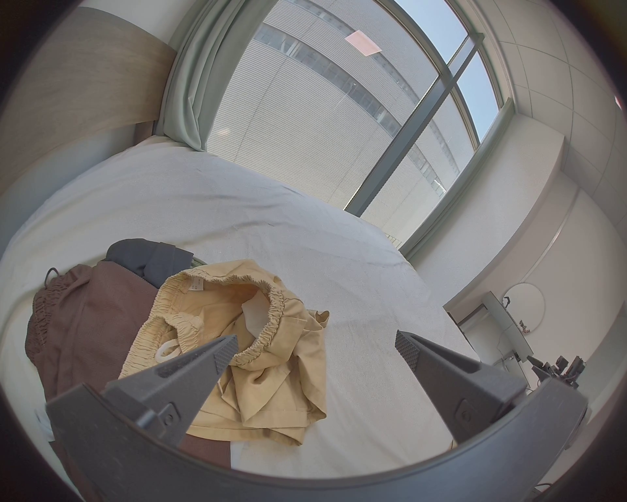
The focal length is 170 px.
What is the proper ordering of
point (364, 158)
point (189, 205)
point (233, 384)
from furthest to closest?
1. point (364, 158)
2. point (189, 205)
3. point (233, 384)

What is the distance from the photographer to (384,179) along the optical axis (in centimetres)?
130.8

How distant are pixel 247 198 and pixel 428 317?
0.998m

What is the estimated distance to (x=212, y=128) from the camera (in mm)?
786

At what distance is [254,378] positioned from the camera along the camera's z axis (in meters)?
0.175

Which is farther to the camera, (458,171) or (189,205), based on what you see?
(458,171)

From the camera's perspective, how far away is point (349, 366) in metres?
0.315

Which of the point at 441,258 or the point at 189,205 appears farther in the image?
the point at 441,258

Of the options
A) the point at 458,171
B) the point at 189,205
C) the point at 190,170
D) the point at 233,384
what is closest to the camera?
the point at 233,384

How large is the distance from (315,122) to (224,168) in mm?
698

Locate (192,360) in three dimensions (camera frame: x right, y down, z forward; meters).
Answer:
(-0.051, 0.047, 0.054)

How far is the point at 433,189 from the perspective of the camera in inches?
62.24

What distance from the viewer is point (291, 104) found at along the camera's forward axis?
2.822 ft

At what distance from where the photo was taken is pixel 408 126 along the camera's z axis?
1106 mm

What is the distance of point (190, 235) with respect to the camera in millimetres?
332

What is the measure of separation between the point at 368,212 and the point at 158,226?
1.558 m

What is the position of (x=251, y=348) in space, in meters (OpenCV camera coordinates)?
(-0.065, 0.103, 0.158)

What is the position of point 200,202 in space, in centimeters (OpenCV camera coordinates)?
(-33.7, -14.6, 43.7)

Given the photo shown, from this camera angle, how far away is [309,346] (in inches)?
9.87

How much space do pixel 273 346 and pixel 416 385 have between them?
1.501ft

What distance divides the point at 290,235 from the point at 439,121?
171.6 centimetres

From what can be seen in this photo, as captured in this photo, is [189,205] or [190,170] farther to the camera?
[190,170]

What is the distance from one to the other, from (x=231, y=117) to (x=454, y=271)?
7.989 feet
